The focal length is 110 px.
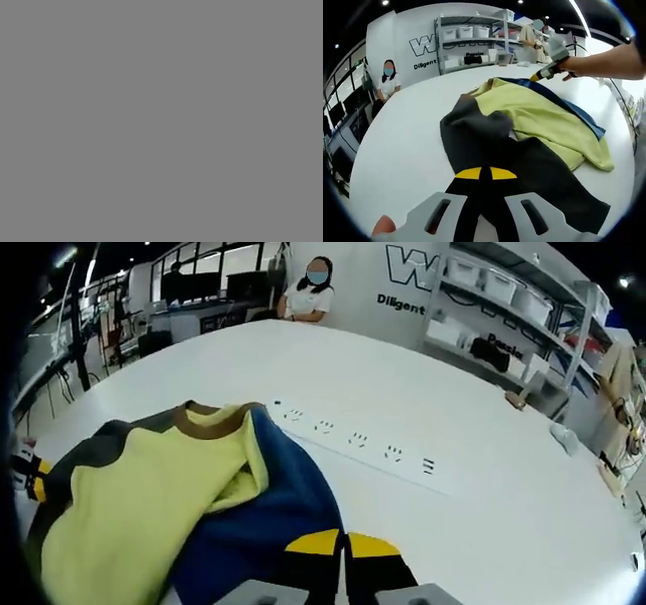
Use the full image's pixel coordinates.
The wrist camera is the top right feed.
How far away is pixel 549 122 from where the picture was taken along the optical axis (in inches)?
6.60

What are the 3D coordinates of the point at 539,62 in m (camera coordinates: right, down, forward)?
(0.820, -0.921, 1.353)

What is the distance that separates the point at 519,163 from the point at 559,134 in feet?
0.31

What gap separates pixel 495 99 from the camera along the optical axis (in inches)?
9.29

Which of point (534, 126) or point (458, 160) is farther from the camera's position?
point (534, 126)

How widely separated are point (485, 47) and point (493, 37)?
388 mm

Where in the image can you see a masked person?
(387, 80)

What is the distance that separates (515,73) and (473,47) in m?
2.32

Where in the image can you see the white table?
[393,151]

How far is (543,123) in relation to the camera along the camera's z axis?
0.557 feet

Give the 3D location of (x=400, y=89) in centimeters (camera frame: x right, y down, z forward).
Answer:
(-189.1, -70.3, 171.4)

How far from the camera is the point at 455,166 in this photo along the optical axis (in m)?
0.12

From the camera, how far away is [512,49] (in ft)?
9.07

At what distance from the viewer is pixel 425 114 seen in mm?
254

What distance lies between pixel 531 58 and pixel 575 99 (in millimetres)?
1388

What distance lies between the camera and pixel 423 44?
5.122 ft

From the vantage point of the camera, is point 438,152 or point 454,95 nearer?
point 438,152

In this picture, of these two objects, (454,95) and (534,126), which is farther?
(454,95)

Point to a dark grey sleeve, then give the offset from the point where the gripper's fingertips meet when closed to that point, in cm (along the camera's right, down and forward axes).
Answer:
[474,141], offset (-1.4, -2.3, 1.5)

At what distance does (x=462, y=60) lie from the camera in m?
1.79
